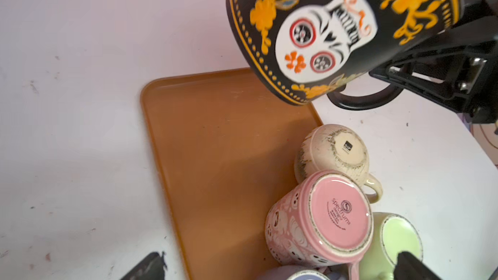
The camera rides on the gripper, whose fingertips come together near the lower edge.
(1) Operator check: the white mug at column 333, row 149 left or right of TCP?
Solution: Easy: right.
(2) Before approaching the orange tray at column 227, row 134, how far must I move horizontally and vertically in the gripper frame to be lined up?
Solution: It's 7.4 cm to the left and 8.3 cm down.
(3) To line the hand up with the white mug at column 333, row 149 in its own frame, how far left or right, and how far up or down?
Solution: The alignment correction needed for the white mug at column 333, row 149 in the tool frame is 7.3 cm to the right and 7.2 cm down.
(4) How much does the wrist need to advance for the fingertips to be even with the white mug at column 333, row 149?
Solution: Approx. 20.6 cm.
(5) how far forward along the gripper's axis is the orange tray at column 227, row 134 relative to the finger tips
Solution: Estimated 26.6 cm.
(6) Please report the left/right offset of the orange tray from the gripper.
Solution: 7.4 cm to the left, approximately.
